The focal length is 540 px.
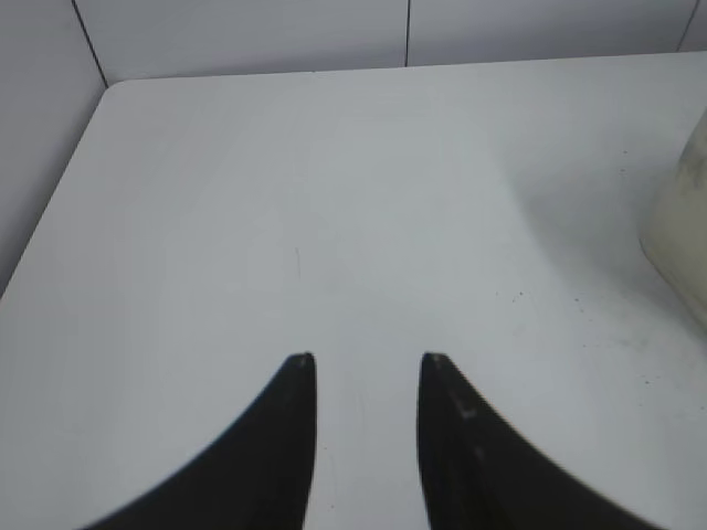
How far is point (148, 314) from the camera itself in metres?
0.431

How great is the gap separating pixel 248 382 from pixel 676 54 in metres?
0.670

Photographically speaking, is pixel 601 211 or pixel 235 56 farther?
pixel 235 56

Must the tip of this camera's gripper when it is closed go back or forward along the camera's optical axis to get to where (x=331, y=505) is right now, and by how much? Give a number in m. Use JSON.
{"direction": "forward", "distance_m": 0.209}

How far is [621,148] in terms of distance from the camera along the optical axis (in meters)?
0.568

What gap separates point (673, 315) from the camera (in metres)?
0.424

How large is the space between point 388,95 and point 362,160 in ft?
0.420

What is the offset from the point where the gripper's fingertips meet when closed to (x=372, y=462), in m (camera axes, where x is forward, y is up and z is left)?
(0.227, -0.105, -0.010)

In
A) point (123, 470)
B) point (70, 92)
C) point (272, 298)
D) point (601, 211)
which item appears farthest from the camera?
point (70, 92)

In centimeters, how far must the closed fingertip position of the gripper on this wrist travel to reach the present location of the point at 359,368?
27.9

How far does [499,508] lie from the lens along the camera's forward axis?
0.066 metres

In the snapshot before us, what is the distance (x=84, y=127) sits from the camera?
0.654 meters

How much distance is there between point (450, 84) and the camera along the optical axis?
0.658m

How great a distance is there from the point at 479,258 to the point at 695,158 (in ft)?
0.559

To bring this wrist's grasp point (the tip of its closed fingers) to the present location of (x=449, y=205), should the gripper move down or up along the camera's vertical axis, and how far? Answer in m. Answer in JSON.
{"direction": "up", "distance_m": 0.070}

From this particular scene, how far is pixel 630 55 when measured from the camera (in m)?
0.699

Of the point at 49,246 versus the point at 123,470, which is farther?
the point at 49,246

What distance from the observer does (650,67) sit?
0.677m

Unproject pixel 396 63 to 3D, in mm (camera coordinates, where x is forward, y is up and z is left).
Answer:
(735, 248, -57)

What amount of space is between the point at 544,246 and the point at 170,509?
1.483 feet

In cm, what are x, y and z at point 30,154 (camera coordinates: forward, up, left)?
(54.5, 9.2, 32.1)

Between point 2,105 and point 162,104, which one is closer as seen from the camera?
point 2,105

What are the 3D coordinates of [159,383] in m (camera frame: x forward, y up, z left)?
(0.389, -0.098, 0.138)

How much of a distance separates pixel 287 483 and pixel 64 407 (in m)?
0.358

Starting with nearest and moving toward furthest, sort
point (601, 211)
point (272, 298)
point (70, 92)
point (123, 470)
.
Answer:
point (123, 470), point (272, 298), point (601, 211), point (70, 92)

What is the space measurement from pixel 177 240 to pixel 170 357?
0.122m

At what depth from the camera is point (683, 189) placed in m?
0.402
